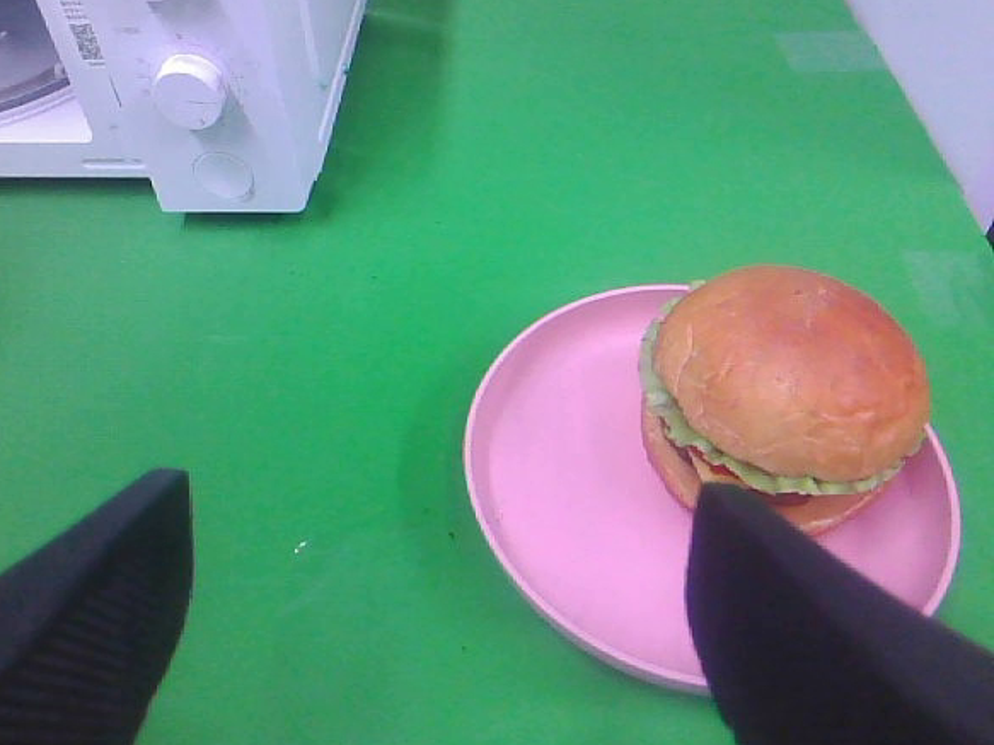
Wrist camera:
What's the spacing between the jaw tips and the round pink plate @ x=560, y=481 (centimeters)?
29.0 cm
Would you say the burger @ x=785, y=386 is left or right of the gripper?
Right
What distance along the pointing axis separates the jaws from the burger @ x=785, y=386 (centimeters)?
18.9 cm
